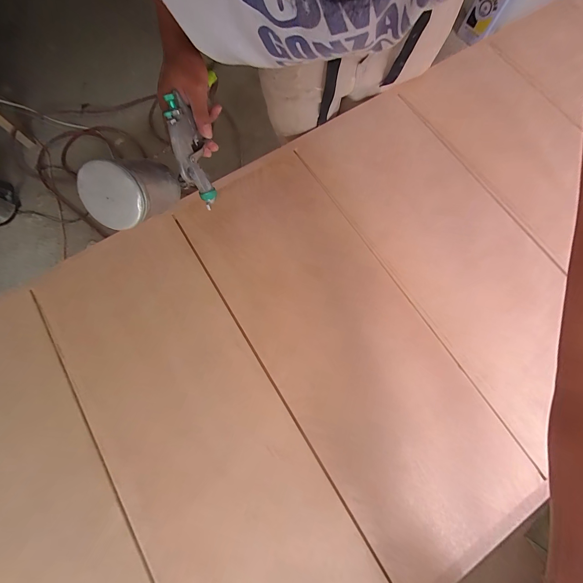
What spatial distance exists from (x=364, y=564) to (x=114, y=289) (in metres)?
0.614

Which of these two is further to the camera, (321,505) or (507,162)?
(507,162)

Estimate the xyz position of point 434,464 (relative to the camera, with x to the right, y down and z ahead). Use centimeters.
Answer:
(23.4, 28.2, 42.7)

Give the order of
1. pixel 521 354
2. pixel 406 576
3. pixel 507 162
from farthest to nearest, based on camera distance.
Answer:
pixel 507 162 > pixel 521 354 > pixel 406 576

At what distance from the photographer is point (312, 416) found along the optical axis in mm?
437

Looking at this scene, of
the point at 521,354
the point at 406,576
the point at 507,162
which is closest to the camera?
the point at 406,576

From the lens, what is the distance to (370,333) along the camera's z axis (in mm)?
476

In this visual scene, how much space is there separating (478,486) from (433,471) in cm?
7.3

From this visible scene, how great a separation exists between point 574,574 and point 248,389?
0.398m

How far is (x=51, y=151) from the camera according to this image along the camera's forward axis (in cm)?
132.8

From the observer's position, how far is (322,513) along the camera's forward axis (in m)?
0.411

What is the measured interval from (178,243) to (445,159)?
23.88 inches

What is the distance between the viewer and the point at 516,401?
45.3cm

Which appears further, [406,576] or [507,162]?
[507,162]

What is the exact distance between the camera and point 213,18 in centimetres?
27.9

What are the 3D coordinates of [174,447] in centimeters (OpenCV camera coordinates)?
(-19.6, 26.1, 43.6)

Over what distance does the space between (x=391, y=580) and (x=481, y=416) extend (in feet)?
0.937

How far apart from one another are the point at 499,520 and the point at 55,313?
2.654 ft

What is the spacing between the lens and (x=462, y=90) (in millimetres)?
637

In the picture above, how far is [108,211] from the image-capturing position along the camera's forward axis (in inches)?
12.09

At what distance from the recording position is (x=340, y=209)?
536 millimetres

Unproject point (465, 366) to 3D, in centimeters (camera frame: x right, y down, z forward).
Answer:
(31.1, 13.3, 46.6)

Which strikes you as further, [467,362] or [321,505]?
[467,362]
